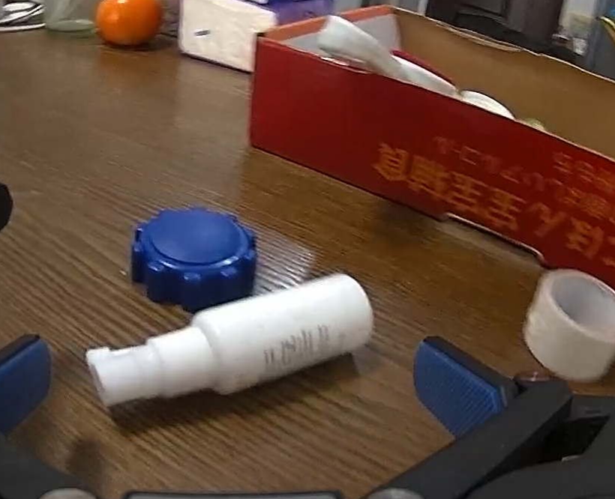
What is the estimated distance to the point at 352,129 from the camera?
0.302 meters

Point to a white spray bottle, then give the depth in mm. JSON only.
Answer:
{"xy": [241, 351], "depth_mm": 172}

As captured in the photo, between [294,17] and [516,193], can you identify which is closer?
[516,193]

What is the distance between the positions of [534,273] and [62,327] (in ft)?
0.748

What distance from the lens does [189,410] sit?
177 mm

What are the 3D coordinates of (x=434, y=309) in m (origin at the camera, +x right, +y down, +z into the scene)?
(0.056, 0.027, 0.243)

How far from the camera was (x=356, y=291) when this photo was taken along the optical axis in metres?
0.199

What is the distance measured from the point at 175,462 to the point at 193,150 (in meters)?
0.213

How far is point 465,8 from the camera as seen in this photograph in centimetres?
424.1

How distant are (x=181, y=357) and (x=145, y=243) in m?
0.070

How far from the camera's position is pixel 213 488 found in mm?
155

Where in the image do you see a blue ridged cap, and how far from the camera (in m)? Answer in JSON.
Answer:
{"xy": [193, 257], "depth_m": 0.215}

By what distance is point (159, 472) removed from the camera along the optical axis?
15.5 cm

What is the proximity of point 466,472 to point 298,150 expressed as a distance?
0.906ft

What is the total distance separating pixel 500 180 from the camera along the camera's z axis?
0.273 m

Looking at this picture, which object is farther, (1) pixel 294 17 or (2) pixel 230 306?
(1) pixel 294 17

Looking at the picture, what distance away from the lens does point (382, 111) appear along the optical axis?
0.287 m

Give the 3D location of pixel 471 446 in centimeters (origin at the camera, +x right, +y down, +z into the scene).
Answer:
(2.4, 2.8, 7.3)

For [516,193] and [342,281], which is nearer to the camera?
[342,281]
